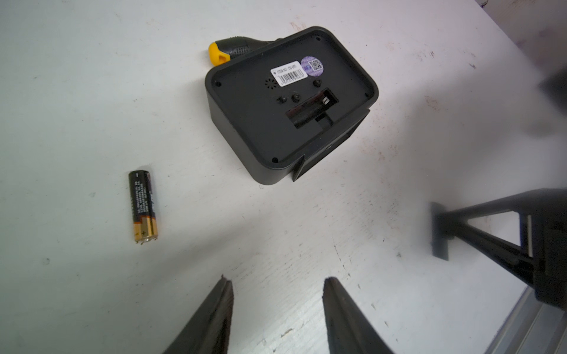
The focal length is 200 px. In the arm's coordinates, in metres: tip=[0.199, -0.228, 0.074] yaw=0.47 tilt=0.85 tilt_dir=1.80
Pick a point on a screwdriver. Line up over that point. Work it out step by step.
Screwdriver: at (225, 49)
Going straight down, the gripper lands at: (257, 272)
Gap right in the image ≈ -0.041 m
Gap up in the image ≈ 0.187 m
Image right, in the arm's axes = (cos(yaw), sin(yaw)) = (cos(0.47), sin(0.47)) = (0.892, 0.453)
Image up, in the arm's axes = (-sin(yaw), cos(yaw)) = (-0.453, 0.892)
Move = gap right × image right + gap up × image up = -0.041 × (0.892, 0.453) + 0.187 × (-0.453, 0.892) = (-0.121, 0.148) m
Goal = tip + move = (0.199, -0.228) + (-0.121, 0.148) = (0.078, -0.080) m
Length of the move = √((-0.121)² + 0.148²) = 0.191 m
Lined up already (within 0.02 m)? 0.191 ≥ 0.02, so no
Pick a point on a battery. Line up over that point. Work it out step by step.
Battery: at (140, 181)
Going straight down, the gripper lands at: (257, 272)
Gap right in the image ≈ -0.092 m
Gap up in the image ≈ 0.061 m
Image right, in the arm's axes = (cos(yaw), sin(yaw)) = (cos(0.47), sin(0.47)) = (0.892, 0.453)
Image up, in the arm's axes = (-sin(yaw), cos(yaw)) = (-0.453, 0.892)
Move = gap right × image right + gap up × image up = -0.092 × (0.892, 0.453) + 0.061 × (-0.453, 0.892) = (-0.110, 0.013) m
Goal = tip + move = (0.199, -0.228) + (-0.110, 0.013) = (0.089, -0.215) m
Length of the move = √((-0.110)² + 0.013²) = 0.111 m
Lined up already (within 0.02 m)? 0.111 ≥ 0.02, so no
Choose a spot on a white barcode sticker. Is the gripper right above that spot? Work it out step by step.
White barcode sticker: at (290, 73)
Going straight down, the gripper lands at: (257, 272)
Gap right in the image ≈ 0.019 m
Gap up in the image ≈ 0.160 m
Image right, in the arm's axes = (cos(yaw), sin(yaw)) = (cos(0.47), sin(0.47)) = (0.892, 0.453)
Image up, in the arm's axes = (-sin(yaw), cos(yaw)) = (-0.453, 0.892)
Move = gap right × image right + gap up × image up = 0.019 × (0.892, 0.453) + 0.160 × (-0.453, 0.892) = (-0.056, 0.151) m
Goal = tip + move = (0.199, -0.228) + (-0.056, 0.151) = (0.143, -0.077) m
Length of the move = √((-0.056)² + 0.151²) = 0.161 m
Lined up (within 0.02 m)? 0.161 ≥ 0.02, so no
